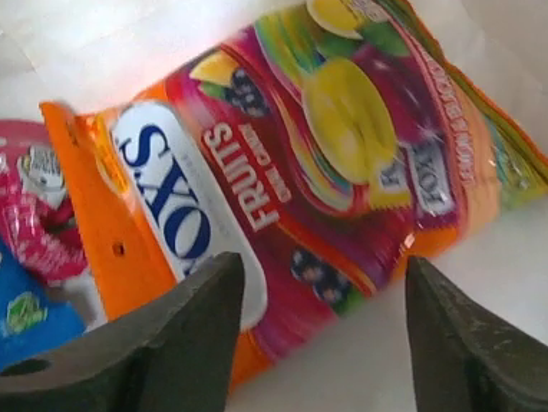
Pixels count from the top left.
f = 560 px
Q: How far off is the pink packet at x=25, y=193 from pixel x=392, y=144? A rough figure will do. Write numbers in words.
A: Fourteen centimetres
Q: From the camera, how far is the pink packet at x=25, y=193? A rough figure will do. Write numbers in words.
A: Twenty-two centimetres
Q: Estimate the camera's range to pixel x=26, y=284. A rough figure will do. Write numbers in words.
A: Twenty-two centimetres
